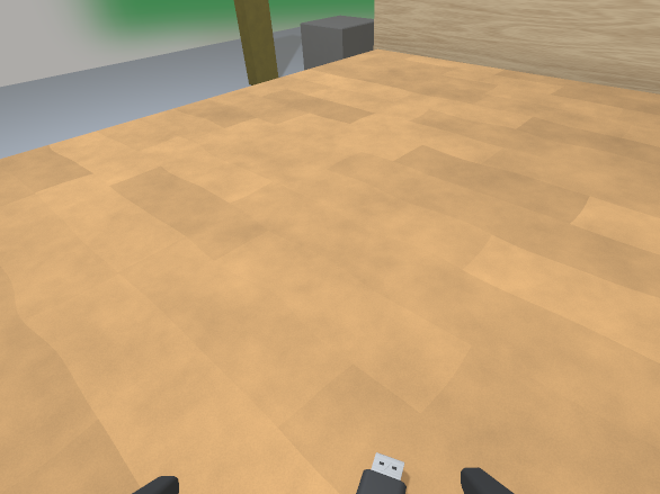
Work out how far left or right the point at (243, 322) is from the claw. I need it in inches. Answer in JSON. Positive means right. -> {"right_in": -2.4}
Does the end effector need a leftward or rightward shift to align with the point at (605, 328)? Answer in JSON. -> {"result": "right"}
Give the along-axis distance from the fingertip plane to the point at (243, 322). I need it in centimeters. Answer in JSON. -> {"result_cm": 13.5}
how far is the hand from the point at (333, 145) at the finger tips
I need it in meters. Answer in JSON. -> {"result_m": 0.413}
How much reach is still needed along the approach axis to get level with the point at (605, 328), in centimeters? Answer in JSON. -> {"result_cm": 12.3}
